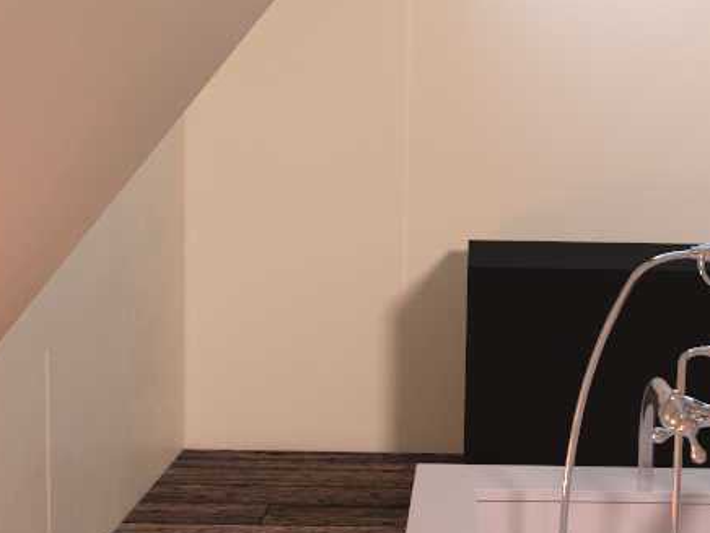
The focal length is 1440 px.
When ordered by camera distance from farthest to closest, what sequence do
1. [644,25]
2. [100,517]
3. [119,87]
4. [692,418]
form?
[644,25] > [100,517] > [119,87] > [692,418]

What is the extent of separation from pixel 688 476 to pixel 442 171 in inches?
112

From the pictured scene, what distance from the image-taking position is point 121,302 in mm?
4065

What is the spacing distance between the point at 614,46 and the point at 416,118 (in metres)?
0.70

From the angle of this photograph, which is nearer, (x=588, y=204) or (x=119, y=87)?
(x=119, y=87)

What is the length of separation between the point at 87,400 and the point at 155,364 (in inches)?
31.3

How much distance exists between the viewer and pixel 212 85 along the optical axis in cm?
485

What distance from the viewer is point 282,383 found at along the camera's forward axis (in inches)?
195

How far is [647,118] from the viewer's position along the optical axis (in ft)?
15.5

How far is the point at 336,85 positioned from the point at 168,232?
2.42ft

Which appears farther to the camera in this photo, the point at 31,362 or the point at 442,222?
the point at 442,222

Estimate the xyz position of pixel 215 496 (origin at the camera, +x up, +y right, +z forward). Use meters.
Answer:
(-0.69, -0.42, 4.41)

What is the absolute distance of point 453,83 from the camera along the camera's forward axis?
4783mm

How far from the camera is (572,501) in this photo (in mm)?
1962

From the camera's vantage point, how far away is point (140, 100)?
2048mm

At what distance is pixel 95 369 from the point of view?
3.81m

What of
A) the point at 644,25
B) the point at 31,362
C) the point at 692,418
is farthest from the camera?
the point at 644,25

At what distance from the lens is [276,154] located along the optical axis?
485cm

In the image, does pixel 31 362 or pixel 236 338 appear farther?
pixel 236 338

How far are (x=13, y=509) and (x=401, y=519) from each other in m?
1.33

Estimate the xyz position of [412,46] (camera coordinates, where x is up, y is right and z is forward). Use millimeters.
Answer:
(729, 193, 4781)

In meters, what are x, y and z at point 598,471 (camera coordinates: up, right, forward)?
(-0.30, 0.35, 2.06)

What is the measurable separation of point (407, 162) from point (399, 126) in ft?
0.40
